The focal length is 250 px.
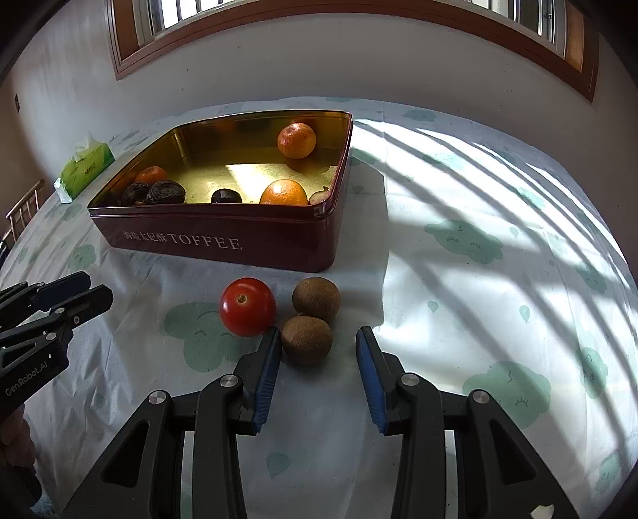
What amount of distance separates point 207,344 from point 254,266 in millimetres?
60

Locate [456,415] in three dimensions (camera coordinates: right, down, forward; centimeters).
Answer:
(4.6, 4.8, 6.2)

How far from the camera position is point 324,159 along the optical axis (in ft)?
0.804

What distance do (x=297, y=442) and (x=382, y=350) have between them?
0.065m

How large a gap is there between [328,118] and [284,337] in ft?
0.751

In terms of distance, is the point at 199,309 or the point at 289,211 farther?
the point at 199,309

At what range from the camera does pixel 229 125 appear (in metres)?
0.250

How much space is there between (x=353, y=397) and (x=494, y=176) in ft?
0.996

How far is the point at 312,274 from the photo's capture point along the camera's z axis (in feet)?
0.509

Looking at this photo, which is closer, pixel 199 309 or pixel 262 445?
pixel 262 445

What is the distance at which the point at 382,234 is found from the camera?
0.572 ft

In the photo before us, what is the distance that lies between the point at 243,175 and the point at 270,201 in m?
0.101

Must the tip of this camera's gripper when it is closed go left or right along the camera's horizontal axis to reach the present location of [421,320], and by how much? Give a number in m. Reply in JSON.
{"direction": "right", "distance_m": 0.059}

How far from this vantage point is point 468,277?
0.148 meters

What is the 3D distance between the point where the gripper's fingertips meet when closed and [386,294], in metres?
0.049

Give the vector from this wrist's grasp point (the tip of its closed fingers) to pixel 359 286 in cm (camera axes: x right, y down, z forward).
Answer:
(2.5, -2.7, 1.9)

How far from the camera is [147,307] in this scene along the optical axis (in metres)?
0.143

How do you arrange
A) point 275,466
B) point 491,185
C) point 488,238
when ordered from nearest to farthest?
point 275,466, point 488,238, point 491,185

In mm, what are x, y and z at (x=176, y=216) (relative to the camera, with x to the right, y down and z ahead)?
(-89, -34, 135)

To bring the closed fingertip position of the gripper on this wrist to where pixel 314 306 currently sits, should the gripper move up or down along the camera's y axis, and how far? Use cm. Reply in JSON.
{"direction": "up", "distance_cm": 1.9}

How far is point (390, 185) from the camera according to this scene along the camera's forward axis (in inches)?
8.42

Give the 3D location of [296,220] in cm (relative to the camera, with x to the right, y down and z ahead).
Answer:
(-1.1, -2.6, 12.4)

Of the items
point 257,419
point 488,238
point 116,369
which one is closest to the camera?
point 257,419

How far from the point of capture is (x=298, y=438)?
0.097 meters

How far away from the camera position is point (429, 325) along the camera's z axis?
0.426 feet

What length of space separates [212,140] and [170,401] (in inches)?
12.09

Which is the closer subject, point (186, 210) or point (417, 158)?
point (186, 210)
